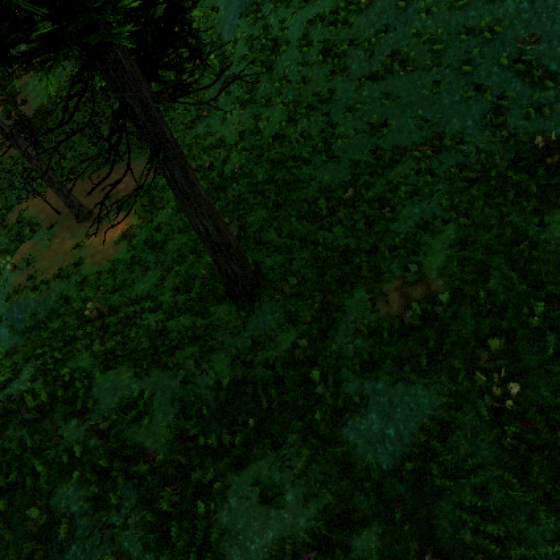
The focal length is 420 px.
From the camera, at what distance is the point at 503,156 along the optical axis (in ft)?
33.1

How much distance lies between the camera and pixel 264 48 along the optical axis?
18115mm

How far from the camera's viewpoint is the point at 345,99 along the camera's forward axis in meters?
14.2

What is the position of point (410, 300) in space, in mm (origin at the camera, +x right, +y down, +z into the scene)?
(2756, 416, 9217)

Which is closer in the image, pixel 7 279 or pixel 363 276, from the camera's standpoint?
pixel 363 276

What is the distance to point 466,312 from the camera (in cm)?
821

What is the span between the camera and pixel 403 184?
11.7 m

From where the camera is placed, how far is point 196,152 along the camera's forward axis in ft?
62.8

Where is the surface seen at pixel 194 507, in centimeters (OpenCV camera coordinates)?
(-138, 363, 683)

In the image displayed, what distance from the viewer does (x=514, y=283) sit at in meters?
8.12

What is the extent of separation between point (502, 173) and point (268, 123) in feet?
30.4

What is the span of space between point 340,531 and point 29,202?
86.7ft

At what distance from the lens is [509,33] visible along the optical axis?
10.8 meters

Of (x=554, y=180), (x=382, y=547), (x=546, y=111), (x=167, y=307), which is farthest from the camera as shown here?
(x=167, y=307)

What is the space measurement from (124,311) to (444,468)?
1152 cm

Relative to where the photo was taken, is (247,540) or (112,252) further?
(112,252)

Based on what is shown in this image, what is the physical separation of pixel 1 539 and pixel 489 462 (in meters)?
7.99

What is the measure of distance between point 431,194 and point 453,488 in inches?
275

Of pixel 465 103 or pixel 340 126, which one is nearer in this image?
pixel 465 103

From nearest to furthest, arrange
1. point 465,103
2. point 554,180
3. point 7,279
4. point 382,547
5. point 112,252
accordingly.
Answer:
point 382,547
point 554,180
point 465,103
point 112,252
point 7,279

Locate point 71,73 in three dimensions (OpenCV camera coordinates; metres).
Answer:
(-15.57, -15.47, 30.23)

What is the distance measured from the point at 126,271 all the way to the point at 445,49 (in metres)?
13.4

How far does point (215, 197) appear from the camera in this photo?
1602cm
